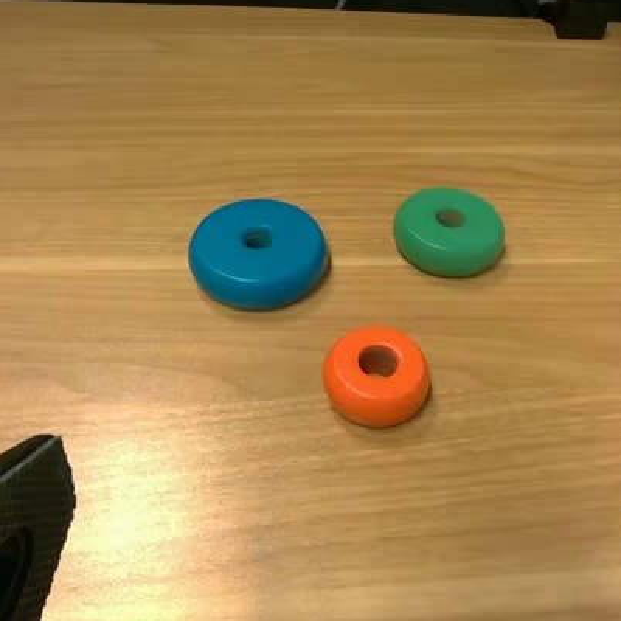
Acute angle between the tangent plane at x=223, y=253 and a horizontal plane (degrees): 0°
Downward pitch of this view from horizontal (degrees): 47°
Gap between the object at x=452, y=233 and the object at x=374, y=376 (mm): 58mm
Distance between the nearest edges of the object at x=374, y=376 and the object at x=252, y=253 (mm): 39mm
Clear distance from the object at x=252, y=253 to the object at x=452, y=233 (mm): 39mm
